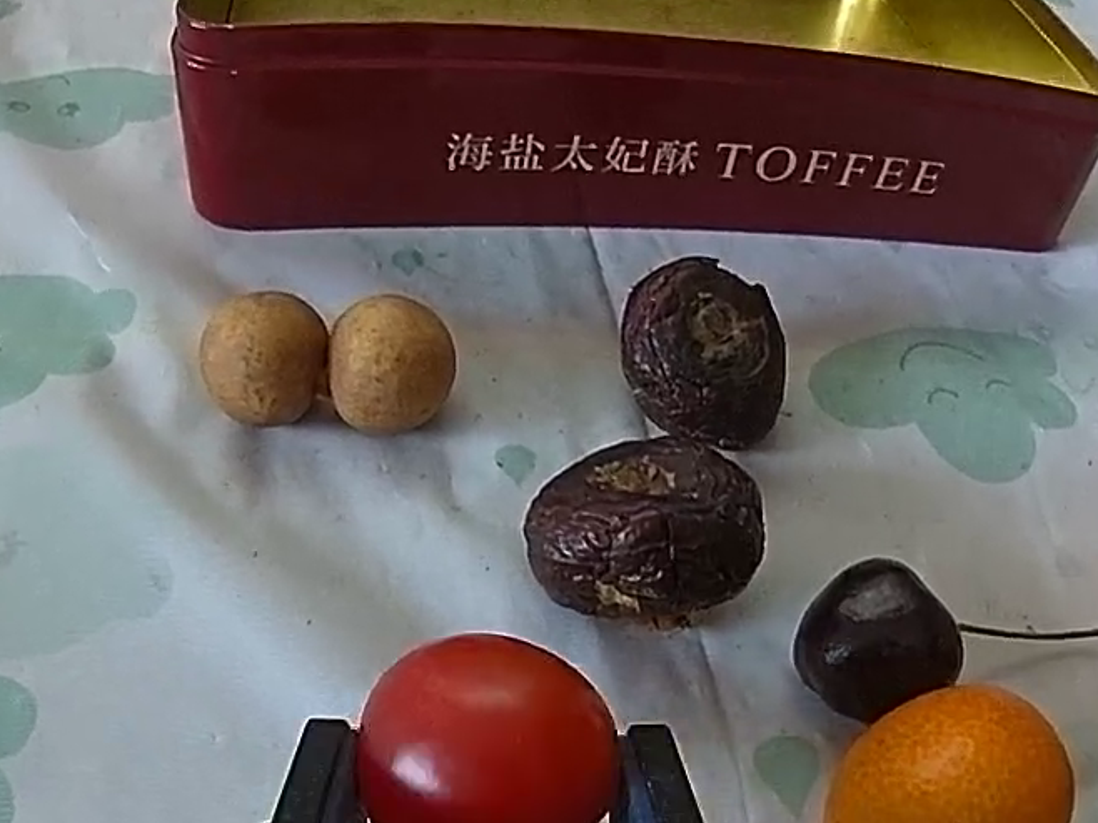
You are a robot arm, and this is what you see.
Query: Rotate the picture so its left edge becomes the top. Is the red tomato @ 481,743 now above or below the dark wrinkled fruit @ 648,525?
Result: Above
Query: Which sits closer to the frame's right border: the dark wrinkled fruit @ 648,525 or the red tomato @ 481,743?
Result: The dark wrinkled fruit
